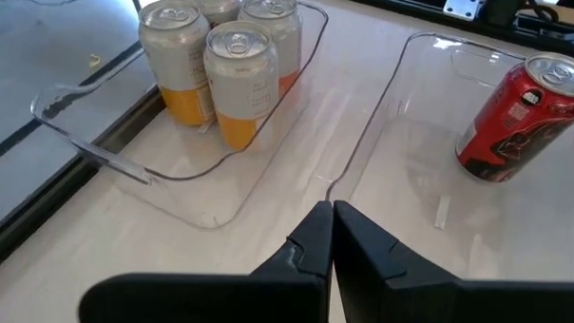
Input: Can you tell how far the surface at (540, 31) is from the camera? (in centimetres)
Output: Depth: 49.3 centimetres.
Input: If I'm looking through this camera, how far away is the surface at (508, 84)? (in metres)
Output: I'd estimate 0.260 metres.
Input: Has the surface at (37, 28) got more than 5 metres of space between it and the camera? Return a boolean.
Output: False
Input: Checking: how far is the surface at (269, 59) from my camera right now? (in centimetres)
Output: Its depth is about 26.3 centimetres.
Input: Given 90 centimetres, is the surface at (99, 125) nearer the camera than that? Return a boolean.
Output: True
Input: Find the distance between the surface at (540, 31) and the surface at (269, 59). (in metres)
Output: It's about 0.507 metres.
